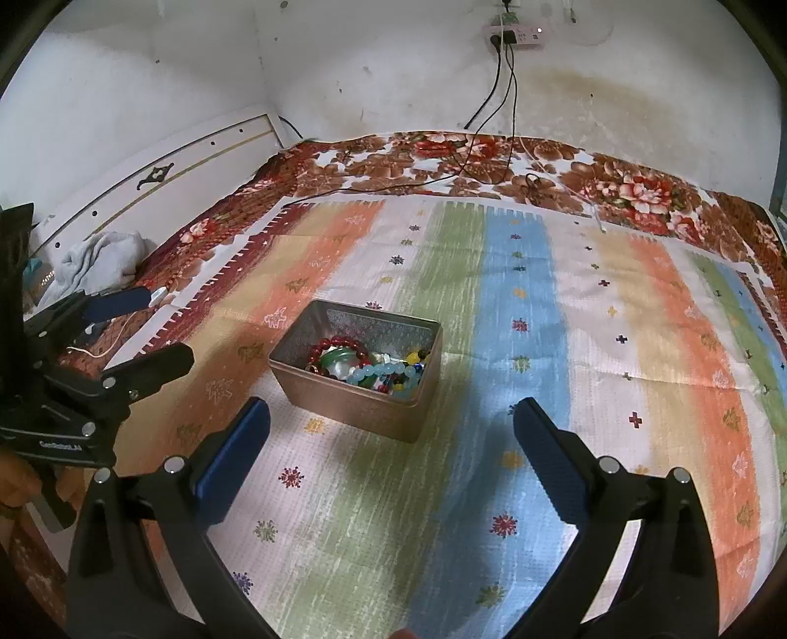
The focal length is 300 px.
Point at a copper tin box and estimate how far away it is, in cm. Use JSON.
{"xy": [392, 334], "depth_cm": 30.7}
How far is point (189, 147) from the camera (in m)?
0.713
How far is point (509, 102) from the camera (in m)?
0.726
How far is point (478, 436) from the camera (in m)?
0.252
